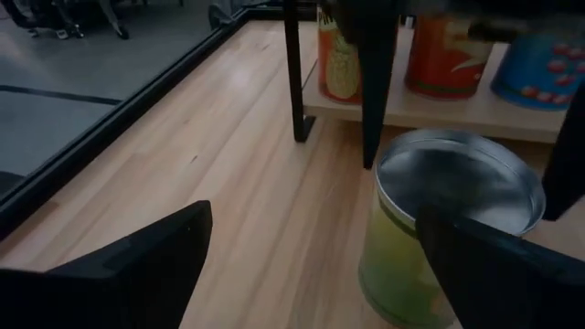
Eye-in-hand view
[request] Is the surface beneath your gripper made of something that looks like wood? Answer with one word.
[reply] Yes
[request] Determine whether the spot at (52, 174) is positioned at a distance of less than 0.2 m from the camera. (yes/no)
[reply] no
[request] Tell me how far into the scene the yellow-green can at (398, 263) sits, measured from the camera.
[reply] approximately 0.139 m
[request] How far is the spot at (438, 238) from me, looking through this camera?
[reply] approximately 0.095 m
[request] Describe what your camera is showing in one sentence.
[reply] A black gripper is positioned around a yellow-green can on a wood-look surface, with more colorful cans on a small shelf behind it.
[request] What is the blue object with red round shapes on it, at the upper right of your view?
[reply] A can
